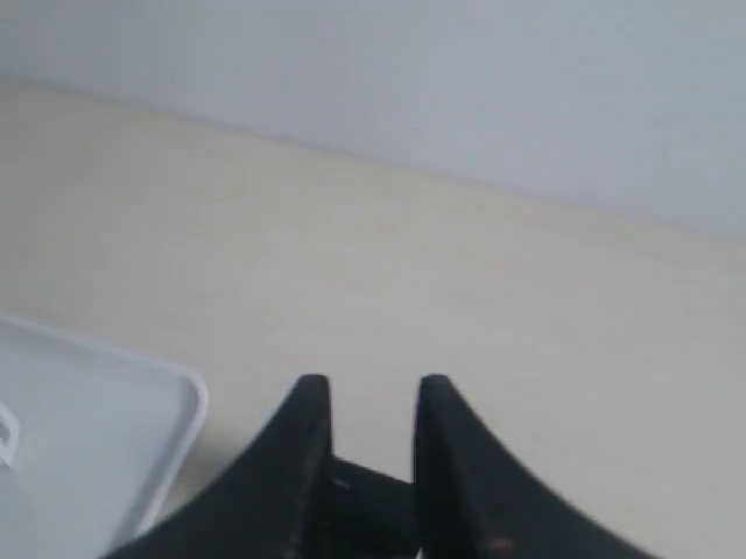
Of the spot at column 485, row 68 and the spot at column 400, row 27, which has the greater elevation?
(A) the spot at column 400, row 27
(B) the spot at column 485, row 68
A

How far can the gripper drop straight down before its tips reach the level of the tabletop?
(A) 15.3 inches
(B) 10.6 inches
B

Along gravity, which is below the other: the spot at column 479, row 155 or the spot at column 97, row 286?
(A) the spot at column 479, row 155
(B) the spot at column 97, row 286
B

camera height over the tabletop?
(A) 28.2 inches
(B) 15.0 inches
B

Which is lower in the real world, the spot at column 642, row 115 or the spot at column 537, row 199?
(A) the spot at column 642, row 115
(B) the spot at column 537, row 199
B

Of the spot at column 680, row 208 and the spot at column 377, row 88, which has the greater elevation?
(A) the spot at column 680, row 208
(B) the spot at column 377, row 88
B

